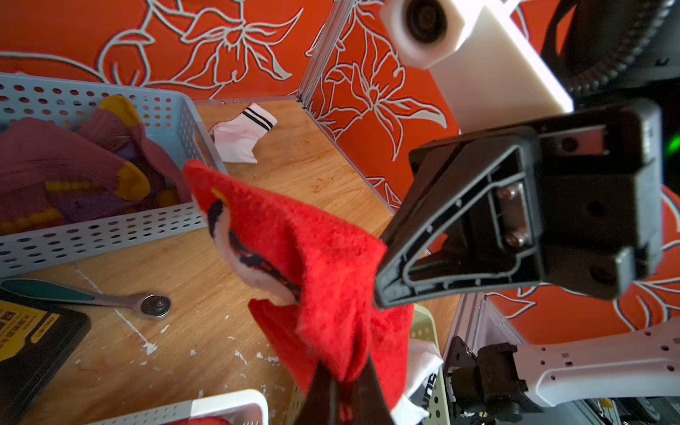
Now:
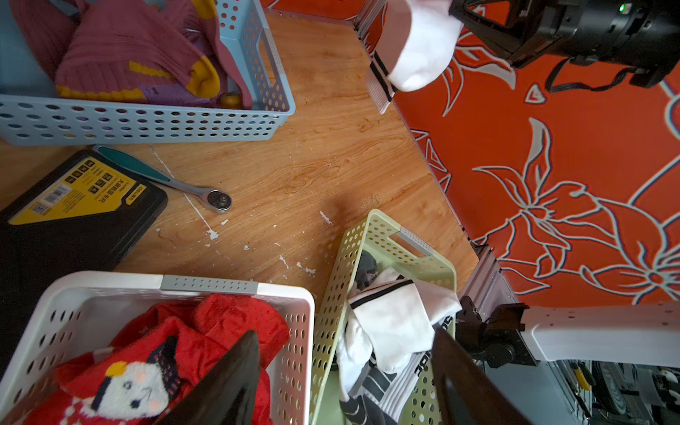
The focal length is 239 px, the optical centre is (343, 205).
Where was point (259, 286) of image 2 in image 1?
[194, 405]
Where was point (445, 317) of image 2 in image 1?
[427, 376]
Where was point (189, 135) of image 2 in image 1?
[118, 242]
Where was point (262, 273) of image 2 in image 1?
[215, 379]
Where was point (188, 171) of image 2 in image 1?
[119, 280]
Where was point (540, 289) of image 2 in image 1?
[528, 308]
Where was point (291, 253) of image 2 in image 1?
[249, 344]
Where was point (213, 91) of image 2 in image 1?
[143, 191]
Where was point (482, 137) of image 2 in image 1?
hidden
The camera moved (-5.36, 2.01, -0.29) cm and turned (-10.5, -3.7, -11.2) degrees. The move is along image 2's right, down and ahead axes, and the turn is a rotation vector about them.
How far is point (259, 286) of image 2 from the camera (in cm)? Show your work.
In image 1: (194, 405)
Lens distortion: small, but non-square pixels can throw off triangulation
Depth ≈ 24.0 cm
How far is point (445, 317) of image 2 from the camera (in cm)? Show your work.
In image 1: (427, 376)
Lens distortion: small, but non-square pixels can throw off triangulation
Depth ≈ 35.2 cm
